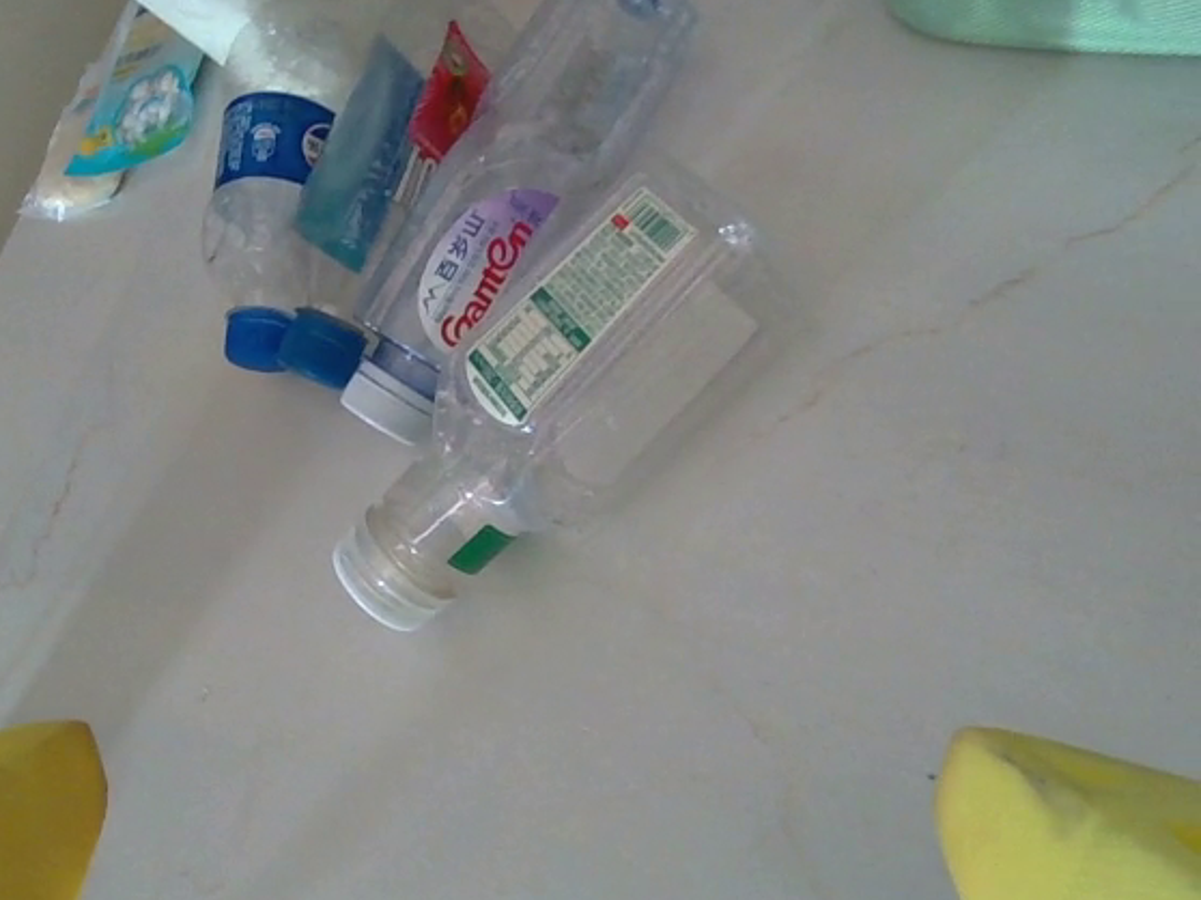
Taking the bottle at pixel (638, 319) as the fixed target, in which direction, right or left, must the mint green case at pixel (1088, 1) travel within the frame? Format: JSON Answer: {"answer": "left"}
In the image, does the mint green case at pixel (1088, 1) appear up or down from the bottle at pixel (638, 319)? Format: JSON Answer: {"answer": "up"}
